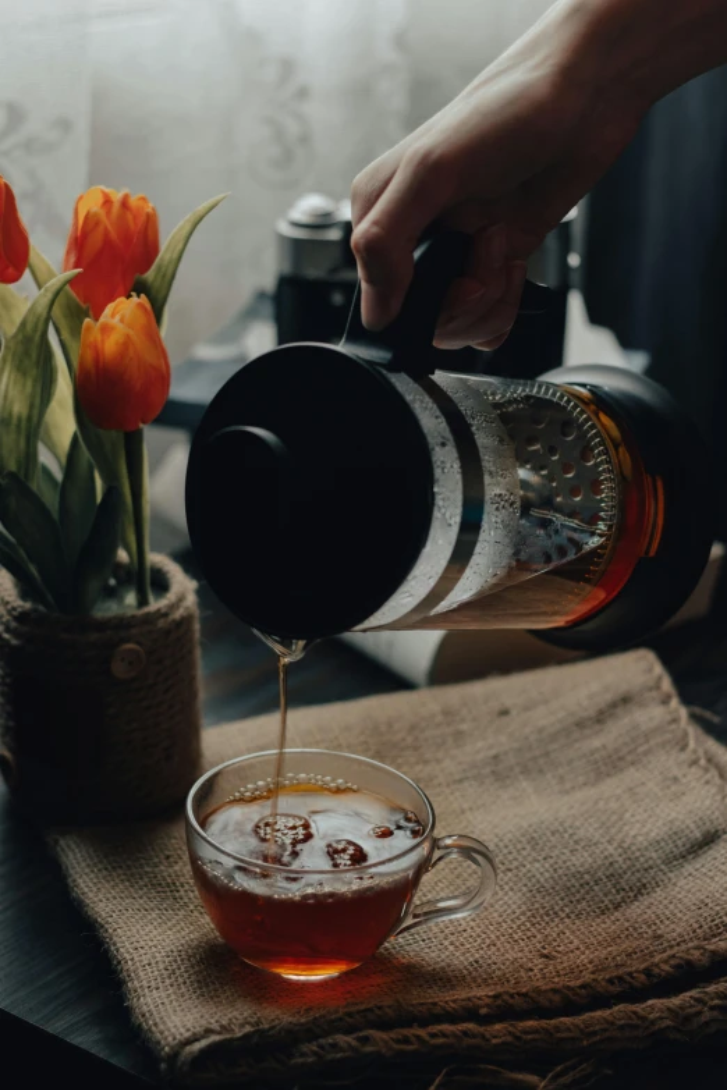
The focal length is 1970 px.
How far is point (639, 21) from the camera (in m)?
0.761
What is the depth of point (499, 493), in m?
0.704
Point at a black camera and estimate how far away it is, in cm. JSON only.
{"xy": [315, 270], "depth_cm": 105.5}
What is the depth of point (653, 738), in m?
0.925
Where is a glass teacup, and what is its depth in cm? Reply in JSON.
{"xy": [329, 891], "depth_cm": 71.2}
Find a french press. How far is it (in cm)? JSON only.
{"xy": [446, 487], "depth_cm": 67.9}
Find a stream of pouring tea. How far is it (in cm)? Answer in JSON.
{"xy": [284, 660], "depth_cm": 75.1}
